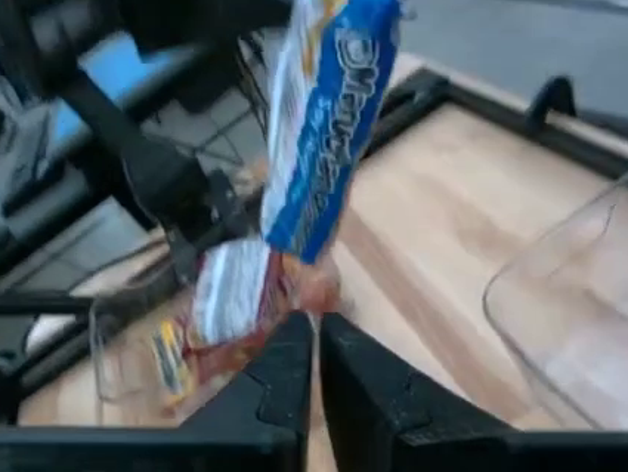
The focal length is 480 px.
Need to know the nearer one: the point at 529,416 or the point at 513,181.
Options: the point at 513,181 | the point at 529,416
the point at 529,416
I'm trying to tell which is farther from the camera, the point at 529,234 or the point at 55,379.
Options: the point at 529,234 | the point at 55,379
the point at 55,379
Find the distance between the point at 87,381 and the camera.
Options: 2.5 inches | 11.3 inches | 5.3 inches | 23.8 inches
23.8 inches
how far away is the point at 223,318 from the camera in this shot
Options: 87.2 inches | 8.4 inches | 18.3 inches | 40.0 inches
18.3 inches
What distance separates the point at 560,181 from the camera?
Options: 19.3 inches | 30.9 inches
19.3 inches
what's the real distance the point at 87,381 to the point at 529,234
Options: 21.8 inches | 42.4 inches
21.8 inches
Next, the distance between the point at 223,318 and the point at 560,181.
Options: 27.3 inches | 14.0 inches
14.0 inches
